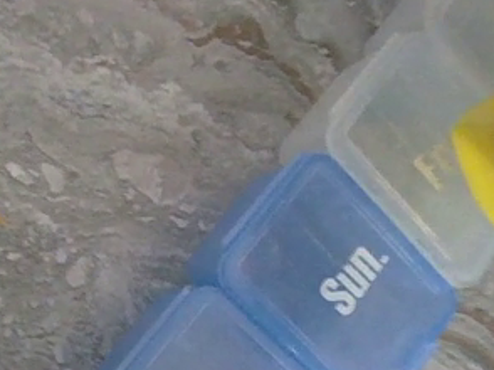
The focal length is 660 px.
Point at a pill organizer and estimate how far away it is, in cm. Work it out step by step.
Position in the image: (301, 328)
Endpoints: (244, 205), (424, 357)
Span in the image = sqrt((424 - 244)^2 + (357 - 205)^2) = 236 px
True span ≈ 4.0 cm
Distance = focal length * true span / span in the image = 660 * 4.0 / 236 = 11.2 cm
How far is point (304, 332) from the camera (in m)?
0.105
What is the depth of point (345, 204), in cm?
10.7
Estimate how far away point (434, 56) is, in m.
0.112
